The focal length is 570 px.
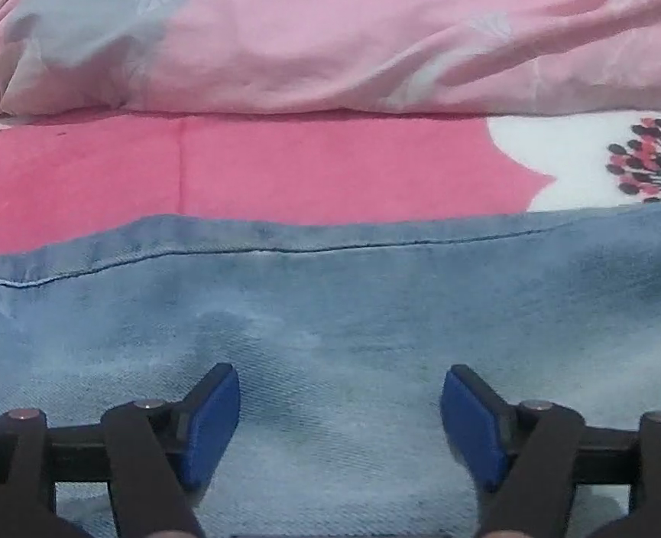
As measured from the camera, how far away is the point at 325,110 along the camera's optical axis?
29.6 centimetres

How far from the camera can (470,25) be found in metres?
0.290

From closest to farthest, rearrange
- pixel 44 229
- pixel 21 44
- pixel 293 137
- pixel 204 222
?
pixel 204 222 < pixel 44 229 < pixel 293 137 < pixel 21 44

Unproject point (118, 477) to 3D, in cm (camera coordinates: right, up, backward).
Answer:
(-3.1, -3.1, -7.6)

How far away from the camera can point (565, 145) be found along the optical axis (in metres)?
0.269

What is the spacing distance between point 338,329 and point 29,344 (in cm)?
10.1

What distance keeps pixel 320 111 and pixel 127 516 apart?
255mm

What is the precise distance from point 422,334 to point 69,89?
10.96 inches

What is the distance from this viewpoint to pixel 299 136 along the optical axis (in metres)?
0.281

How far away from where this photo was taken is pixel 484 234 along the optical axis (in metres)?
0.198

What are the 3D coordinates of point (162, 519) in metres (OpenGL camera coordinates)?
(-0.022, -0.033, -0.067)

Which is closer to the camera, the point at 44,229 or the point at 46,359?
the point at 46,359

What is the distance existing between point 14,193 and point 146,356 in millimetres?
163

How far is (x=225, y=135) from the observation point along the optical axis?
0.288 meters

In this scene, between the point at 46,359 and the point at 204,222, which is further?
the point at 204,222

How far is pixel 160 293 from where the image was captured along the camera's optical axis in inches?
7.15

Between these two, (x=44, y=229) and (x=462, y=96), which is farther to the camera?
(x=462, y=96)

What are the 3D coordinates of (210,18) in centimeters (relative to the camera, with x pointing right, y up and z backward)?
(-6.9, 14.2, -30.0)

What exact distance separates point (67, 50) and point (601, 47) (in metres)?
0.322

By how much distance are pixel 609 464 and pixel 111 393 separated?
12.2 centimetres

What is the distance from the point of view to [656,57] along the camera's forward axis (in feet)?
0.947

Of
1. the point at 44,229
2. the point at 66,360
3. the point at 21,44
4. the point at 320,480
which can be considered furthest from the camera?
the point at 21,44

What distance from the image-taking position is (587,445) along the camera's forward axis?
89mm
